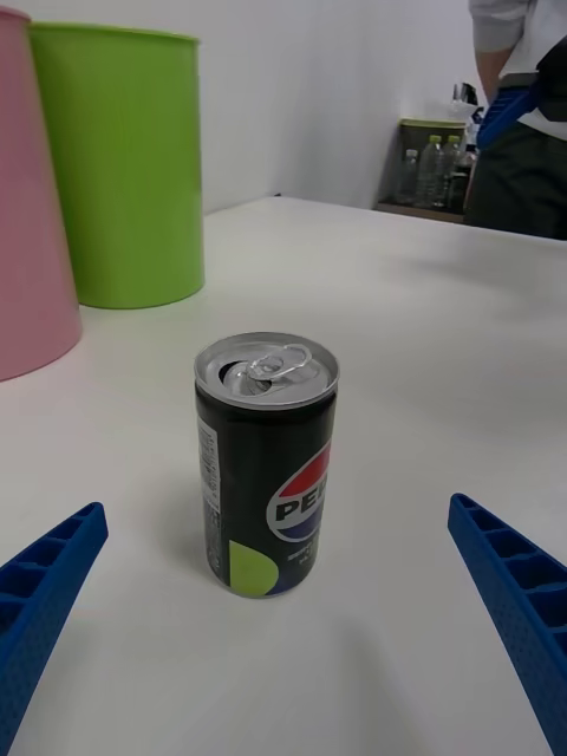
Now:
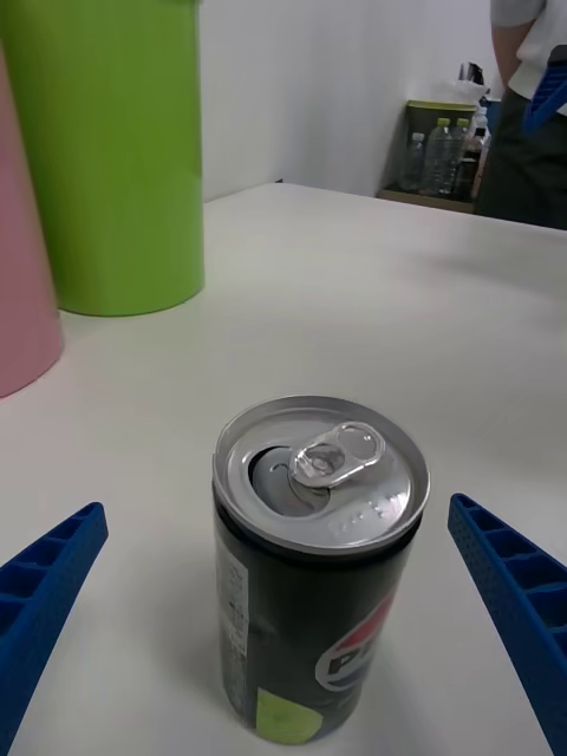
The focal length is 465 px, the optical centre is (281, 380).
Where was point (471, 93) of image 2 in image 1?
[462, 112]
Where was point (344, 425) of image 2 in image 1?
[285, 347]
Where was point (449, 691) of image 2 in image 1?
[381, 567]
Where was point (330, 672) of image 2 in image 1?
[277, 519]
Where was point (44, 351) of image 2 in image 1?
[66, 334]
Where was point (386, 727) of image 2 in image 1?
[330, 588]
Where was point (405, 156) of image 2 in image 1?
[400, 171]
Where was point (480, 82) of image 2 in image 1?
[472, 101]
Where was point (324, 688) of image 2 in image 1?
[275, 535]
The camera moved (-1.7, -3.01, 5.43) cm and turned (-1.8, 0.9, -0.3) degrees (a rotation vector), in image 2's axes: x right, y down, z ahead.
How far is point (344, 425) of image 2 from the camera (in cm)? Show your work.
Match in image 1: (285, 347)
Lens distortion: small
Corrected for the turn = (285, 347) rotated by (1.8, -0.9, 0.3) degrees = (278, 332)
Shift in y = 332 - 425 = -93 px
Pixels from centre = 332 - 380 = -48 px
Depth = (focal length * move down - pixels from centre * move ahead) / shift = (465 * (-3.01) - (-48) * 5.43) / (-93) = (-1399.65 - (-260.64)) / (-93) = -1139.01 / (-93) = 12.2 cm
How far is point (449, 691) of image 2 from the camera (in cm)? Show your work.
Match in image 1: (381, 567)
Lens distortion: small
Corrected for the turn = (381, 567) rotated by (1.8, -0.9, 0.3) degrees = (371, 550)
Shift in y = 550 - 691 = -141 px
Pixels from centre = 550 - 380 = 170 px
Depth = (focal length * move down - pixels from centre * move ahead) / shift = (465 * (-3.01) - 170 * 5.43) / (-141) = (-1399.65 - 923.1) / (-141) = -2322.75 / (-141) = 16.5 cm
